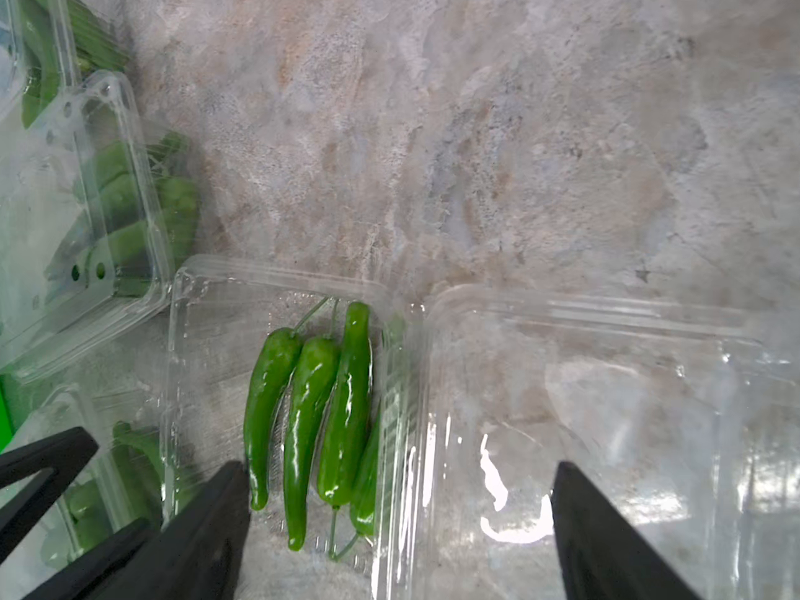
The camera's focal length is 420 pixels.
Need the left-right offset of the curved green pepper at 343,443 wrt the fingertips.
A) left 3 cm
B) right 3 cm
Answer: A) left 3 cm
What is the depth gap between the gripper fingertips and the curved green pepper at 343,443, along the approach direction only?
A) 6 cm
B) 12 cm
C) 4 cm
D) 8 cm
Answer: D) 8 cm
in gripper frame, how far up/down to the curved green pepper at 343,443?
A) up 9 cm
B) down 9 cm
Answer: B) down 9 cm
